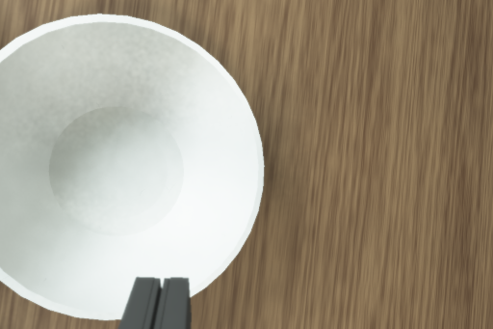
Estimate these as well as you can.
> Tell me the distance from the viewpoint to the bowl at pixel column 103, row 163. Give it in cm. A rough figure will do. Just the number.
18
> how far sideways is the bowl at pixel column 103, row 163 from the tool tip
Give it in cm. A rough figure will do. Just the number. Count right as positive.
-5
> Is the point at column 82, row 207 less than 7.2 centimetres from the gripper's fingertips? Return a boolean.
false
